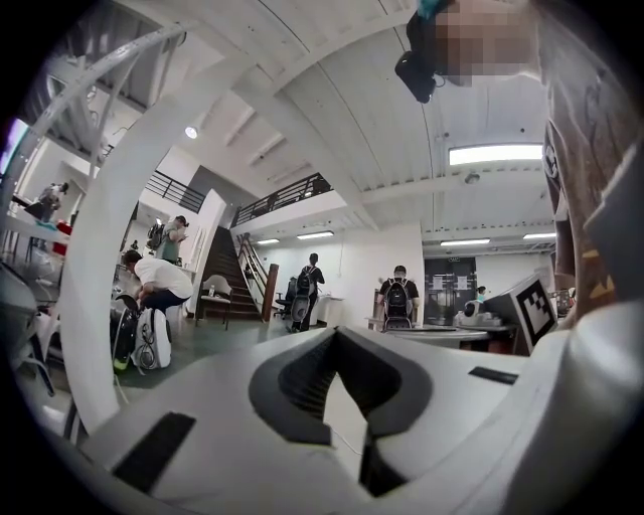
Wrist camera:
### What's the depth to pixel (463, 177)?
about 4.9 ft

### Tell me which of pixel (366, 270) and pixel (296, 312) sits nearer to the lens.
pixel (296, 312)

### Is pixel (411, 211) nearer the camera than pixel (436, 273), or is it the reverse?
pixel (411, 211)

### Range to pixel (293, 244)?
about 14.9 ft

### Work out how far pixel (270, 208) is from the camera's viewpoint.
about 13.5 ft

